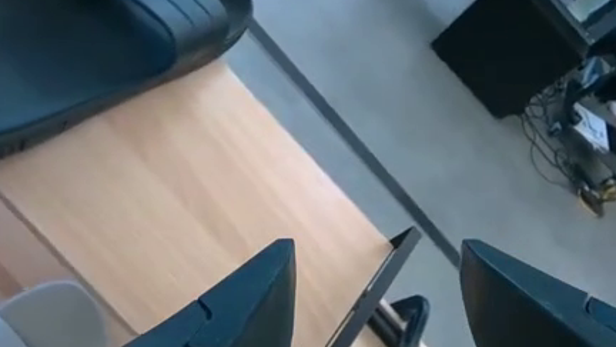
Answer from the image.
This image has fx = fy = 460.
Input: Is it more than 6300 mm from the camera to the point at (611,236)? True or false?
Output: false
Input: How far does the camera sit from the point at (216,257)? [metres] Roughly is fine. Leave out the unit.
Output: 0.32
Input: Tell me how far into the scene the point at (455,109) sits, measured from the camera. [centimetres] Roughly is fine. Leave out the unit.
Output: 251
